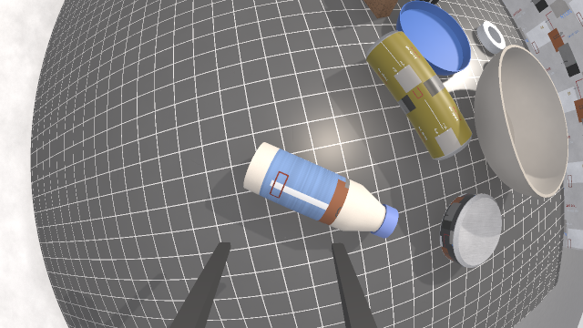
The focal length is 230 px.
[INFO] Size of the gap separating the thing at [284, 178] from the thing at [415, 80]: 67 mm
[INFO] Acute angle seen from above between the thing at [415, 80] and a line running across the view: 57 degrees
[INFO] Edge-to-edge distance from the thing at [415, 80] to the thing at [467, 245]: 56 mm
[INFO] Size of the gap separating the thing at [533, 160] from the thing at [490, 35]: 63 mm
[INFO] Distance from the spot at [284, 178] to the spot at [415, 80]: 149 mm
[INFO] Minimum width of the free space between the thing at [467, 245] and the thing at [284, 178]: 74 mm
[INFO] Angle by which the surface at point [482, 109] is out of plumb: 17 degrees
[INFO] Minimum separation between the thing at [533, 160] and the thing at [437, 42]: 25 mm
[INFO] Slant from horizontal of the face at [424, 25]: 0 degrees
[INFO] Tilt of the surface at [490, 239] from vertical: 90 degrees
